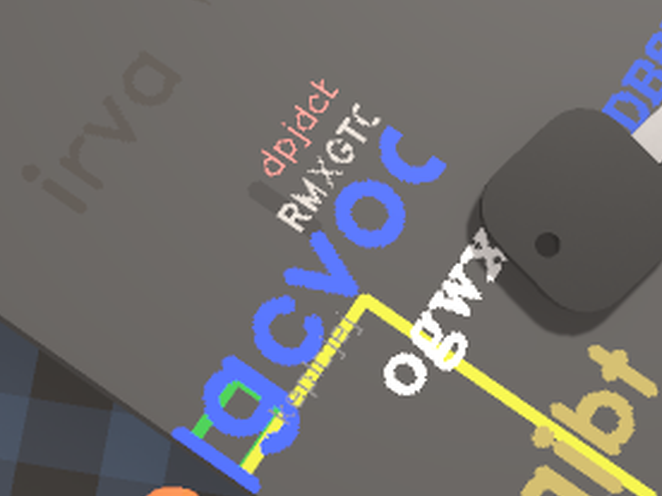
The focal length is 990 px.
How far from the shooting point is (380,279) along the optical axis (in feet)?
0.51

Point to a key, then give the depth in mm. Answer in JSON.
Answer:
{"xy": [596, 200], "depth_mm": 153}

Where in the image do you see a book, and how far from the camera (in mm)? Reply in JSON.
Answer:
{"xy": [308, 104], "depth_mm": 157}

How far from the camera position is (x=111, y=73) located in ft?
0.51

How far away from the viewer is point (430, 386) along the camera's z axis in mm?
152

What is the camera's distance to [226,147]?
6.13 inches

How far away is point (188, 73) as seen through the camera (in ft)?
0.52

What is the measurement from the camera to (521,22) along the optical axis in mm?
159

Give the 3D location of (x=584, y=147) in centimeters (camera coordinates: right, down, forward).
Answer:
(4.0, -1.6, 15.4)

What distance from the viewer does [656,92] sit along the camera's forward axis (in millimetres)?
159

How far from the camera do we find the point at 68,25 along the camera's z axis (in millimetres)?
157
